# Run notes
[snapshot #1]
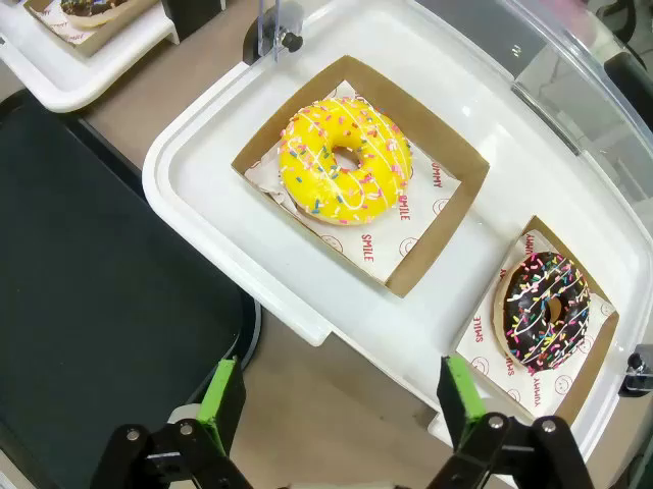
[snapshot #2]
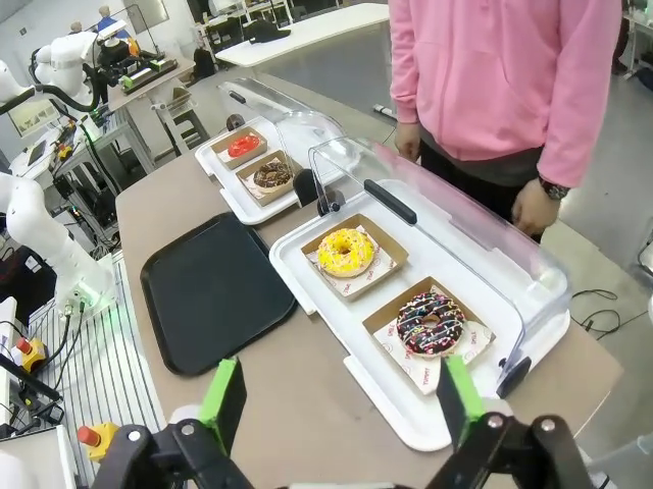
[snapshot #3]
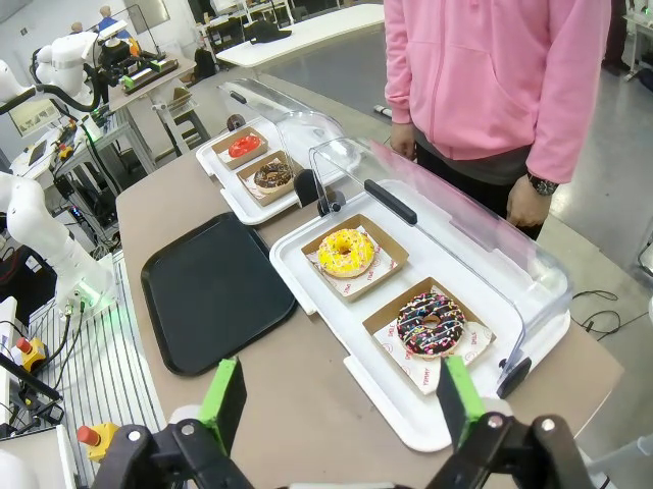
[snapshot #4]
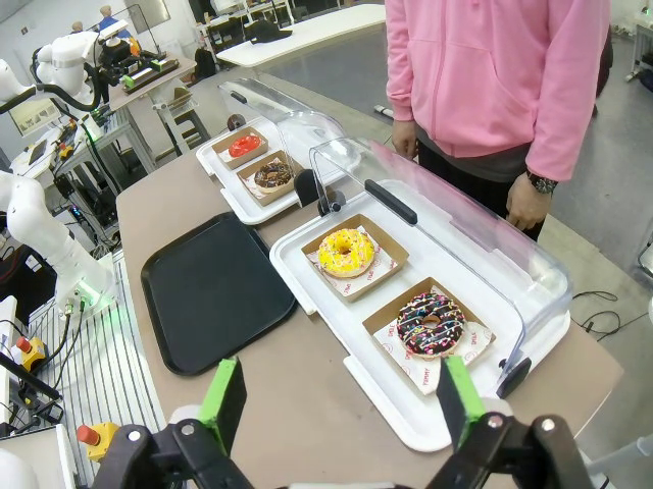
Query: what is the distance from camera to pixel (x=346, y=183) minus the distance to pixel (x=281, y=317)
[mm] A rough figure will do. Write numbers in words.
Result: one hundred seven millimetres
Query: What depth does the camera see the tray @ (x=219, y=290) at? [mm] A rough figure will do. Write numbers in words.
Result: six hundred sixty-three millimetres
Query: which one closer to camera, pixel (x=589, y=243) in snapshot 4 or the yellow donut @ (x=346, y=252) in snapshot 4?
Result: the yellow donut @ (x=346, y=252) in snapshot 4
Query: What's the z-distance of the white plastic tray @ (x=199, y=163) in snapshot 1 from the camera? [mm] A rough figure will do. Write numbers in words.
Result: two hundred forty-nine millimetres
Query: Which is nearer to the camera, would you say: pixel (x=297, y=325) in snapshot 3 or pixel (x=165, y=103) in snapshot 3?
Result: pixel (x=297, y=325) in snapshot 3
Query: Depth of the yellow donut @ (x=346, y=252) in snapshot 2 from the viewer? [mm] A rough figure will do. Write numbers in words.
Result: six hundred twenty-four millimetres
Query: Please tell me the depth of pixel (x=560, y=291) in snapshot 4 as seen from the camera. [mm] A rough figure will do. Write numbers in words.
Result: three hundred thirty-four millimetres
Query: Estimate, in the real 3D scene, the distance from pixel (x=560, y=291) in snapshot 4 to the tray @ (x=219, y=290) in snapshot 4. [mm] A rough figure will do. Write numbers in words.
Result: five hundred fifty-five millimetres
